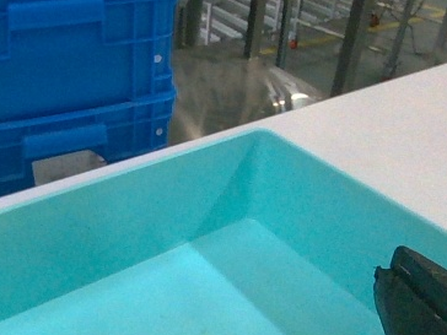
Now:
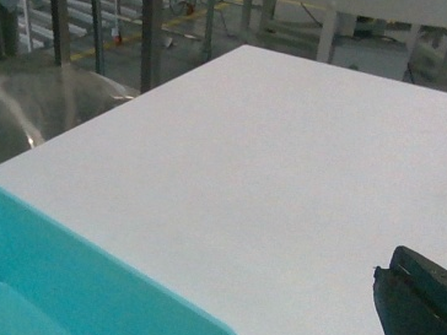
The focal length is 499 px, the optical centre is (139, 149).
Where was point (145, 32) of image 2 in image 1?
[348, 33]
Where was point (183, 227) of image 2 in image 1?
[414, 209]
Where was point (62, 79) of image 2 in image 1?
[247, 71]
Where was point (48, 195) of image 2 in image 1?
hidden
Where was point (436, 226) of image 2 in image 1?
out of view
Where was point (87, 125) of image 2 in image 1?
[308, 108]
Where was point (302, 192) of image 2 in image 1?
out of view
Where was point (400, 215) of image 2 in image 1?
out of view
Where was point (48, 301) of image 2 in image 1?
[302, 238]
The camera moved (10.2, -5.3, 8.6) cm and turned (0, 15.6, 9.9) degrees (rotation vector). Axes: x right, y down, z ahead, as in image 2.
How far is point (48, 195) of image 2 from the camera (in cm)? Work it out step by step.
In image 1: hidden, so can't triangulate
Estimated depth ≈ 54.4 cm
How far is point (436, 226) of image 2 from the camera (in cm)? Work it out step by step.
In image 1: out of view, so can't triangulate
Estimated depth ≈ 50.5 cm
